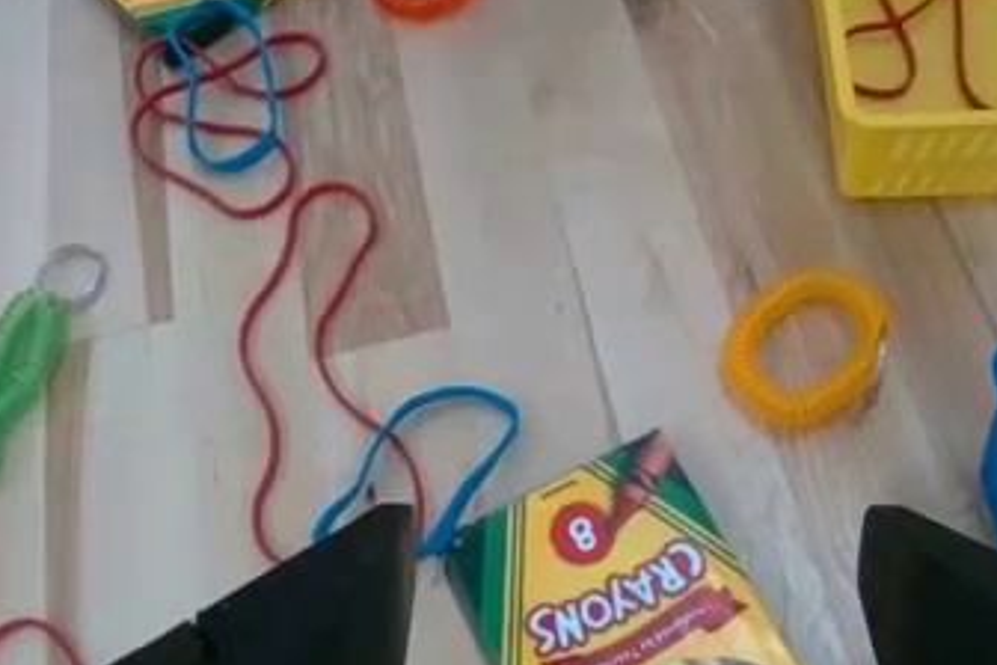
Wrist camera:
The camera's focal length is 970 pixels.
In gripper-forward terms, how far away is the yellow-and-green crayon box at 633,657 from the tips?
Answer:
About 12 cm along the axis.
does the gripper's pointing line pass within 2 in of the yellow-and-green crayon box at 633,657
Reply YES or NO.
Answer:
NO.
